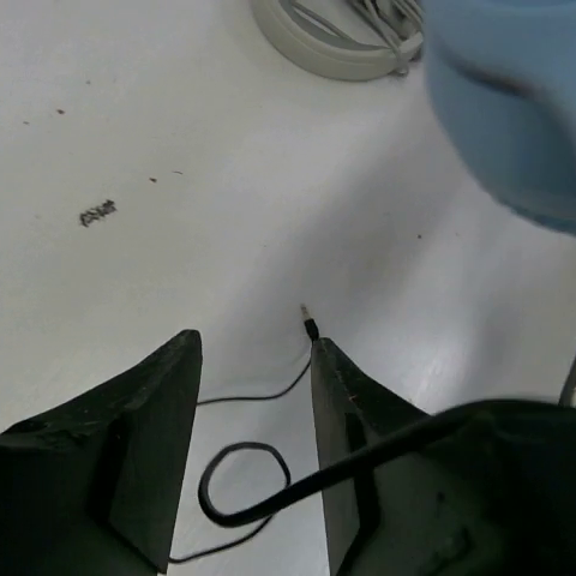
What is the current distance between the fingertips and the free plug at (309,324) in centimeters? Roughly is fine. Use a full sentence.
The free plug at (309,324) lies roughly 21 cm from the fingertips.

